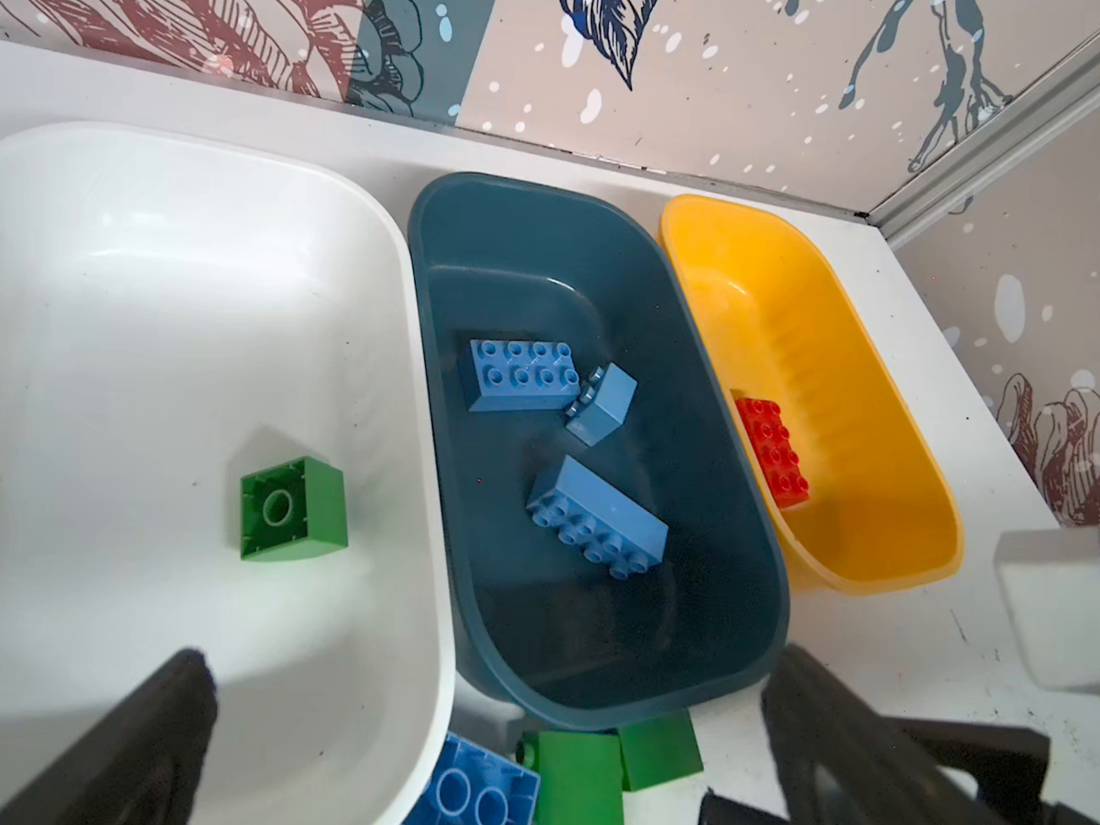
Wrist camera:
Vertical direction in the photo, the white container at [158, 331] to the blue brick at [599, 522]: down.
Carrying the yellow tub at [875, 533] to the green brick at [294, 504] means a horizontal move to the left in the frame.
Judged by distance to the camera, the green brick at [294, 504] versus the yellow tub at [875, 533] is closer.
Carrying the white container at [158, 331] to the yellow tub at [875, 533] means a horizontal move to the right in the frame.
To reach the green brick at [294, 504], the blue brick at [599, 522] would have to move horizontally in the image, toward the left.
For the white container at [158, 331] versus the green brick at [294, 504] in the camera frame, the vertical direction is up.
